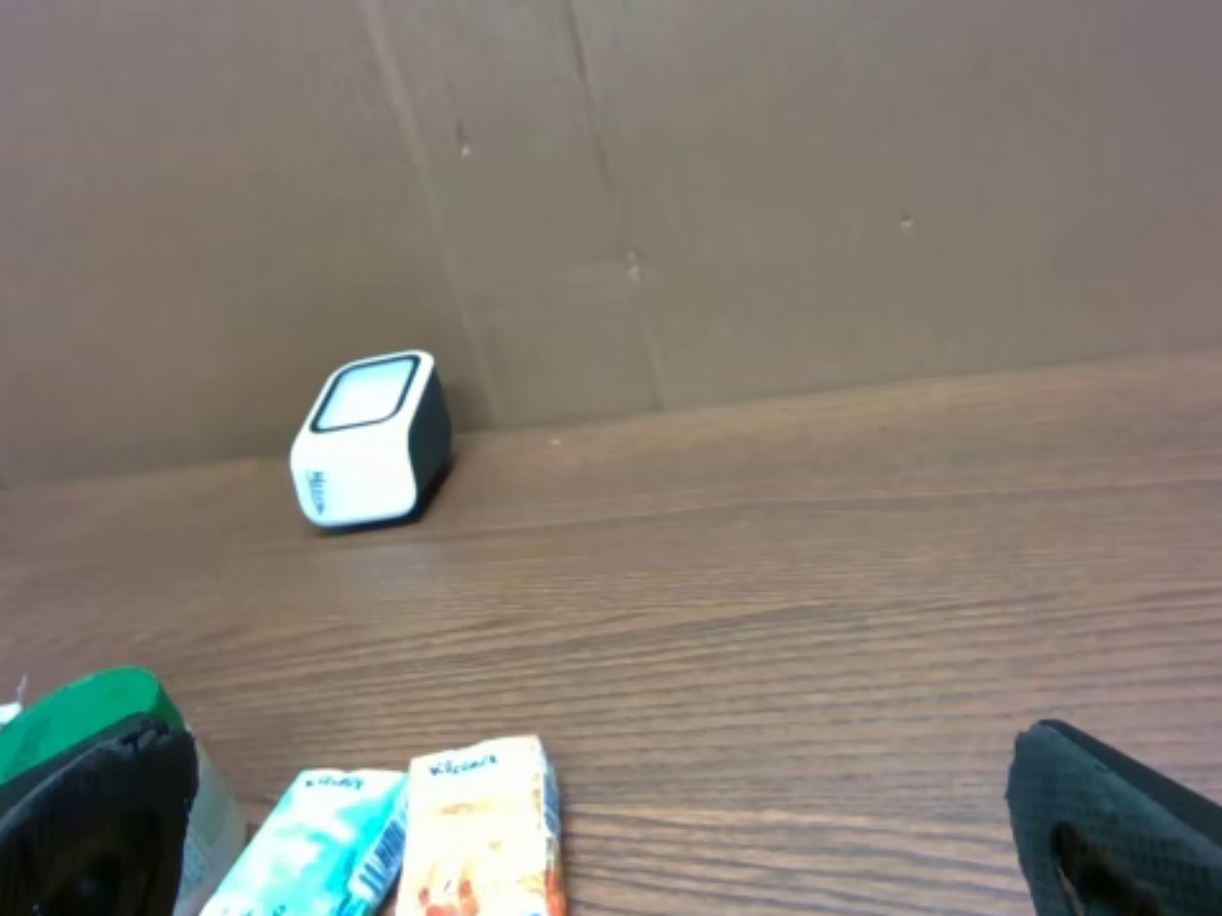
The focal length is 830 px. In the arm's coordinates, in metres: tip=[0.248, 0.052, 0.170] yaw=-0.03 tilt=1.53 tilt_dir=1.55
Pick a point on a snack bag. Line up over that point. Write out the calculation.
Snack bag: pixel (485, 830)
Going straight down, the gripper lands: below the picture
Offset right in the picture: about -0.084 m
Offset up in the picture: about 0.129 m
Picture right, in the arm's axes = (cos(yaw), sin(yaw)) = (cos(-0.03), sin(-0.03)) = (1.000, -0.030)
Picture up, in the arm's axes = (-sin(yaw), cos(yaw)) = (0.030, 1.000)
Move = offset right * picture right + offset up * picture up = -0.084 * (1.000, -0.030) + 0.129 * (0.030, 1.000) = (-0.080, 0.132) m
Goal = tip + move = (0.248, 0.052) + (-0.080, 0.132) = (0.168, 0.184) m
Length of the move = sqrt((-0.080)^2 + 0.132^2) = 0.154 m
Lined up before moving (within 0.02 m)? 0.154 >= 0.02, so no
